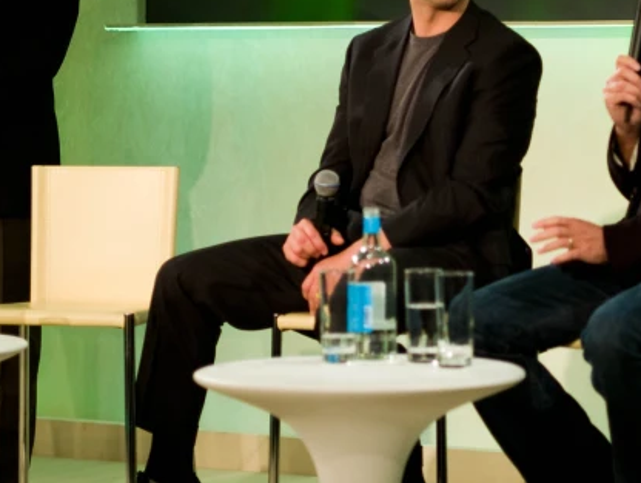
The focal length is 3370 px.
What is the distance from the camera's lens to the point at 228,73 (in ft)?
35.6

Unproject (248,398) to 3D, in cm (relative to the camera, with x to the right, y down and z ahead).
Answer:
(-11, 24, 514)

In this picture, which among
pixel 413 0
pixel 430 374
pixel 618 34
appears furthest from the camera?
pixel 618 34

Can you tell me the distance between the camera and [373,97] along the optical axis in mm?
7758

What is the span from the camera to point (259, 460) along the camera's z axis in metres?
10.9

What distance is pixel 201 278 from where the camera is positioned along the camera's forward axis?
7.43 m

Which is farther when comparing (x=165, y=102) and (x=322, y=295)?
(x=165, y=102)

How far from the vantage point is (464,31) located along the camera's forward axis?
7608mm

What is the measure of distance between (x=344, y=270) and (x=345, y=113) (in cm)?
230

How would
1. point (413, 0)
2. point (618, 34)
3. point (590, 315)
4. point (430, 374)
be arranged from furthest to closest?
point (618, 34), point (413, 0), point (590, 315), point (430, 374)

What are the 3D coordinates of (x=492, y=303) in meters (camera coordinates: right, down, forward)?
(0.35, 0.12, 6.83)

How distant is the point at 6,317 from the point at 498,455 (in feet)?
9.48

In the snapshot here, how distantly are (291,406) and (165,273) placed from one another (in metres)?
2.39

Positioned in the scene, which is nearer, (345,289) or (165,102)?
(345,289)

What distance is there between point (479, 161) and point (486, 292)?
1.66ft

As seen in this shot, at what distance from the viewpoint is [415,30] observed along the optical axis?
787 centimetres

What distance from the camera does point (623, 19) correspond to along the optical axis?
960 cm

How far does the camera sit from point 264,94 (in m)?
10.8

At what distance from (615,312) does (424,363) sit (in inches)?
30.0

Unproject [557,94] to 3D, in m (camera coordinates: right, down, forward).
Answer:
(0.70, -0.43, 10.00)

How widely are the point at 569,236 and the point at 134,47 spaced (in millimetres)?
4638

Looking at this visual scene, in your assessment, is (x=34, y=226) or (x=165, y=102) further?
(x=165, y=102)

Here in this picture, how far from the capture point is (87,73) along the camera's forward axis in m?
11.3
